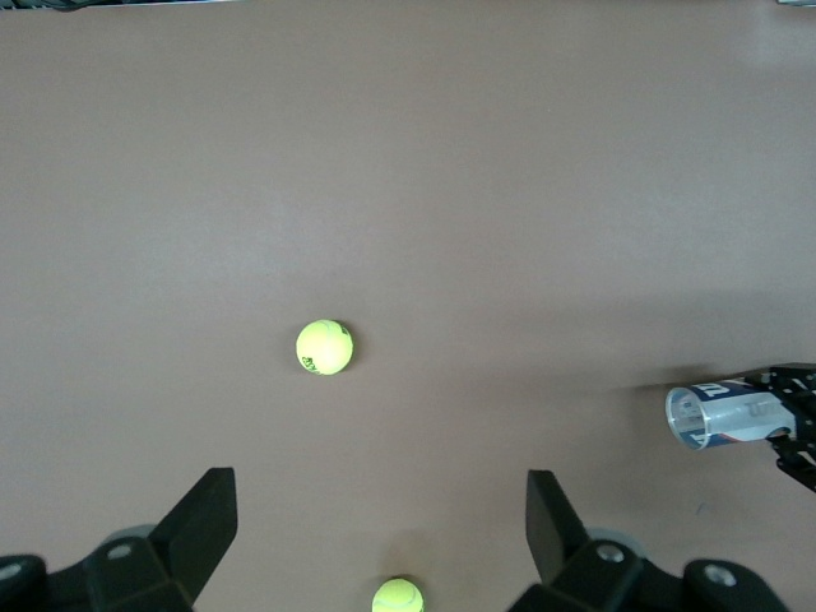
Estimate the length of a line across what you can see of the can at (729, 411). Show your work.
Real span ≈ 7.6 cm
Opposite edges: (725, 380), (734, 443)
Span in the image = √((734 − 725)² + (443 − 380)²) = 64 px
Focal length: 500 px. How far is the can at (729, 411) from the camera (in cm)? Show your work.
Distance = focal length × real span / span in the image = 500 × 7.6 / 64 = 59.4 cm
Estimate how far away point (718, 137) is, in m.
0.618
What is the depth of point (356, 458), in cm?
64.7
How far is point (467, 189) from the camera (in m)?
0.622
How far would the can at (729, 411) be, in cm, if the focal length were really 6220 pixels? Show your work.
Distance = focal length × real span / span in the image = 6220 × 7.6 / 64 = 738.6 cm
